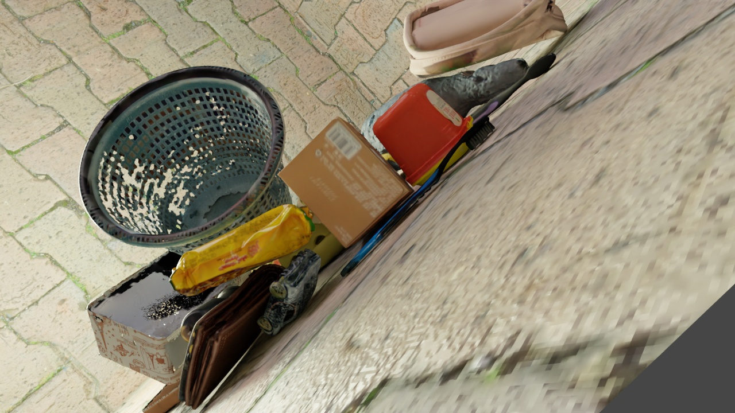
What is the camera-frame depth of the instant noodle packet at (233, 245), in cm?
48.2
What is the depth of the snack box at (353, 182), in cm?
50.6
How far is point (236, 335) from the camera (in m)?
0.479
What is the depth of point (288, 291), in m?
0.452
